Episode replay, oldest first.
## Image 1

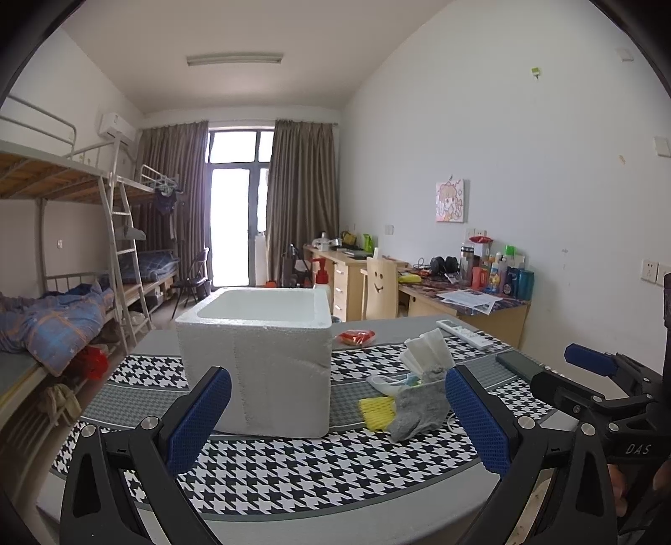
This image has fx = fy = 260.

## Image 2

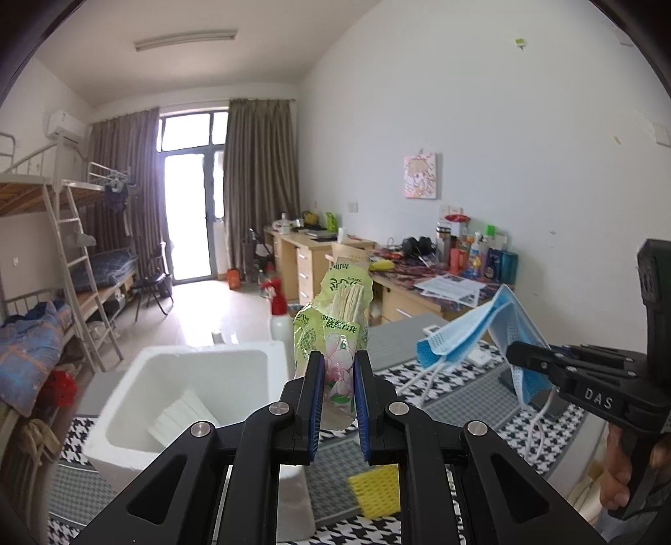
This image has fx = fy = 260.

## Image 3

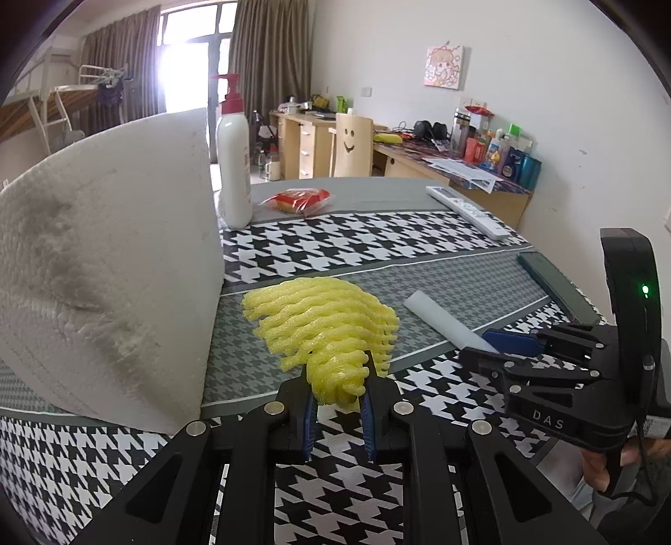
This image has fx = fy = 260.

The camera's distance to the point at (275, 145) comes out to 2.60 m.
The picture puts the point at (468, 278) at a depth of 0.27 m.
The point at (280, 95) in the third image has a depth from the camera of 2.72 m.
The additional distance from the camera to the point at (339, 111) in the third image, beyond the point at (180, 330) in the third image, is 1.96 m.
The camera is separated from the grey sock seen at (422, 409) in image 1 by 0.31 m.
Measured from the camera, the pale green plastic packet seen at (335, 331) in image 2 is 0.12 m away.
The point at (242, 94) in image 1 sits 2.86 m from the camera.
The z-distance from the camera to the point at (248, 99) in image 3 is 2.60 m.
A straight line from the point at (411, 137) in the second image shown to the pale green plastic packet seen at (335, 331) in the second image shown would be 1.81 m long.
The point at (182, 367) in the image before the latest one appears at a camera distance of 0.25 m.
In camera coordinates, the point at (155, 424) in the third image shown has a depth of 0.11 m.
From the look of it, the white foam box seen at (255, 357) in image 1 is 0.26 m from the camera.
